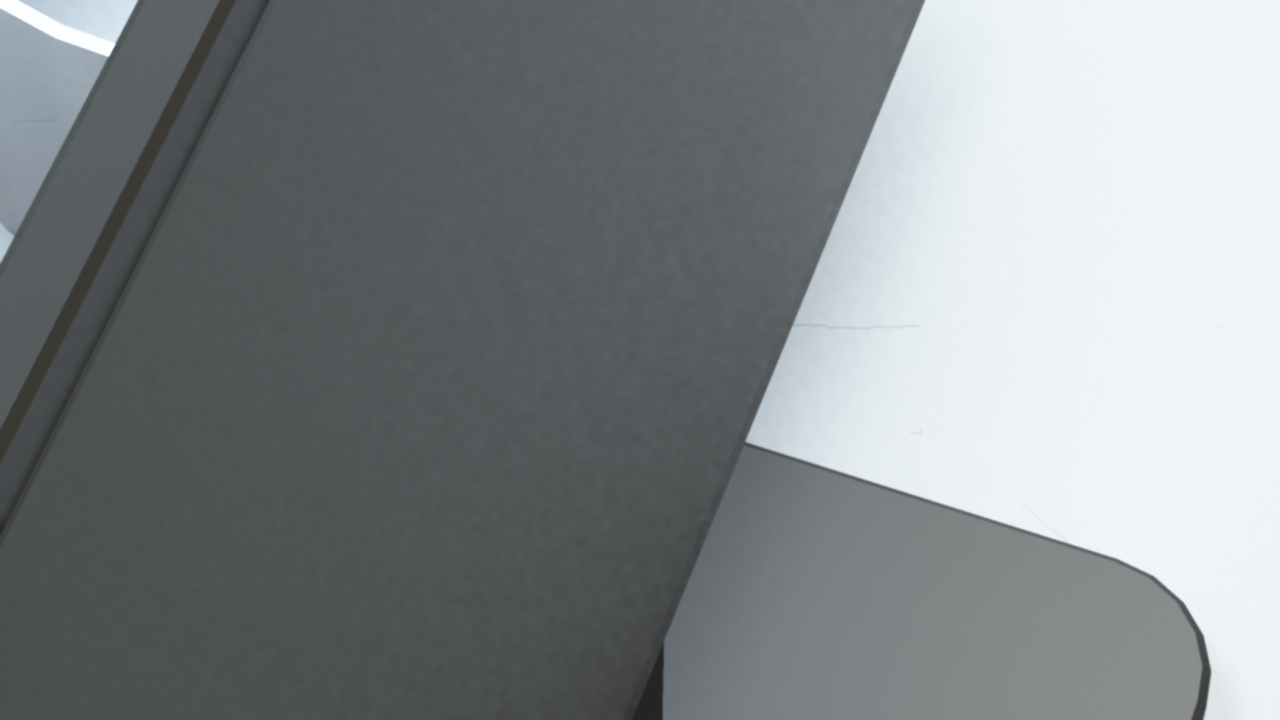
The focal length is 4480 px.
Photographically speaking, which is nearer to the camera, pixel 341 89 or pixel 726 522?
pixel 341 89

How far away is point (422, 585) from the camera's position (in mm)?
531

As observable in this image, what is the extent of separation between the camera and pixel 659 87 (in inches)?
22.80

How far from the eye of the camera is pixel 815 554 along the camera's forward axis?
873mm

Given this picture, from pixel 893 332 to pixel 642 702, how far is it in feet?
0.500

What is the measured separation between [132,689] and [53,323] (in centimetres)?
6.2

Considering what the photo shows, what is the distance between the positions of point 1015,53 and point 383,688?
1.466 ft

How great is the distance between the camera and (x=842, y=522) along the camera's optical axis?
876 millimetres

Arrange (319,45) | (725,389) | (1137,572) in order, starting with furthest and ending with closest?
(1137,572), (725,389), (319,45)

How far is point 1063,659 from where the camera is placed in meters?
0.861

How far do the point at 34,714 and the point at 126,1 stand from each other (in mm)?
570

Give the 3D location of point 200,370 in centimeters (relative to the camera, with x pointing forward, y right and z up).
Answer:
(41.1, -4.0, -0.1)

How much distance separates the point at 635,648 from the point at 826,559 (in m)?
0.181

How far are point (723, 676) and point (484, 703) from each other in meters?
0.271

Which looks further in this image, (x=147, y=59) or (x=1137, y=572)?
(x=1137, y=572)

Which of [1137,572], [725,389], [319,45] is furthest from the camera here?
[1137,572]

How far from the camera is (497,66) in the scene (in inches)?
19.22

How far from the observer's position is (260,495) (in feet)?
1.460

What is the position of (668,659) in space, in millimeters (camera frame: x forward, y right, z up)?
(860, 5, -58)

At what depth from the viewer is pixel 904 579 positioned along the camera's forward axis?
87.0 centimetres

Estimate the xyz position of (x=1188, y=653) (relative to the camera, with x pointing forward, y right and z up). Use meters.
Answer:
(0.862, 0.105, -0.056)

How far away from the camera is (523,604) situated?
0.596 meters
